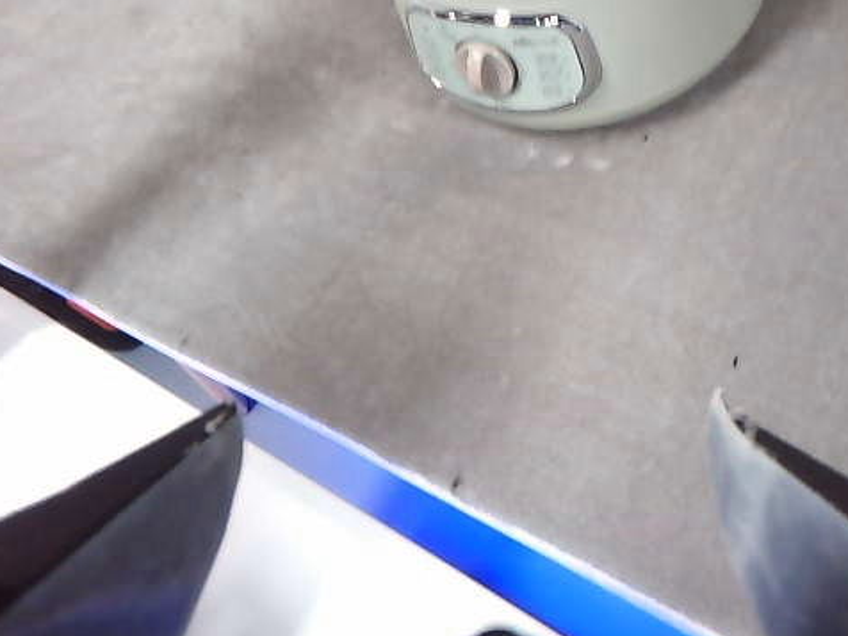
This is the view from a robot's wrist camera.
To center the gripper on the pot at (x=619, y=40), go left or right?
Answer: right
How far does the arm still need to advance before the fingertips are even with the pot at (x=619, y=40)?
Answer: roughly 0.355 m
